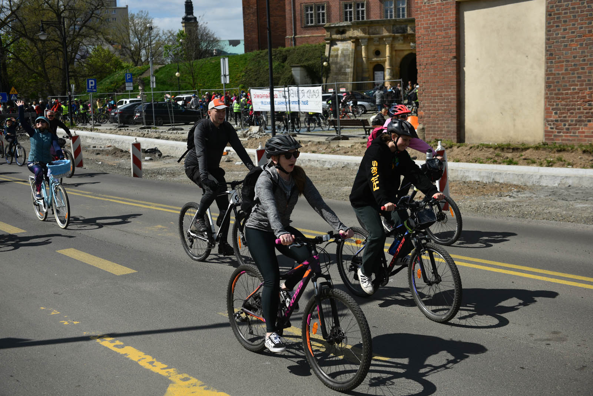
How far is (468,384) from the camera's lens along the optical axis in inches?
166

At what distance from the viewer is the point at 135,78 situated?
2783 inches

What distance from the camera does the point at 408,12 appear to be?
6275 centimetres

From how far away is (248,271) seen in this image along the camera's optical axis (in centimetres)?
475

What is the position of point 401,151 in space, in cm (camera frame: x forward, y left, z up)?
(599, -105, 47)

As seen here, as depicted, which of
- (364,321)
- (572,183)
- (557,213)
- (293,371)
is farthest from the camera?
(572,183)

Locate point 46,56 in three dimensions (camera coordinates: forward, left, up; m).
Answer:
(57.28, 23.88, 13.53)

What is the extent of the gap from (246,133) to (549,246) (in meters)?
19.5

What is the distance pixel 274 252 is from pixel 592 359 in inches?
99.9

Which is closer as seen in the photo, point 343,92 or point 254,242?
point 254,242

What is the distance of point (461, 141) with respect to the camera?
59.8 feet

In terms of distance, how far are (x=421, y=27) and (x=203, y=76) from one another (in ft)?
165

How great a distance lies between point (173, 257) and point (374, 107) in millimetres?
29604

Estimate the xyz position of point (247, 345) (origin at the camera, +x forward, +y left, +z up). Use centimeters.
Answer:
(496, 41, -122)

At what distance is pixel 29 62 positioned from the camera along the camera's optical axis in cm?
6197

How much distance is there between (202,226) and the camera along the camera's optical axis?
301 inches

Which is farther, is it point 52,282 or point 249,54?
point 249,54

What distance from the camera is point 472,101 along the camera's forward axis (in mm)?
17688

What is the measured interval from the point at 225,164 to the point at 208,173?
12835mm

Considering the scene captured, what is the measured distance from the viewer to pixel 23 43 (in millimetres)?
60062

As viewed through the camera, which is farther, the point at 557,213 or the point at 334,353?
the point at 557,213

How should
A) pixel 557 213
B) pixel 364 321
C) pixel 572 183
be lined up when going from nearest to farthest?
pixel 364 321 < pixel 557 213 < pixel 572 183

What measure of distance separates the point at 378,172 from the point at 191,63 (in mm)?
61468
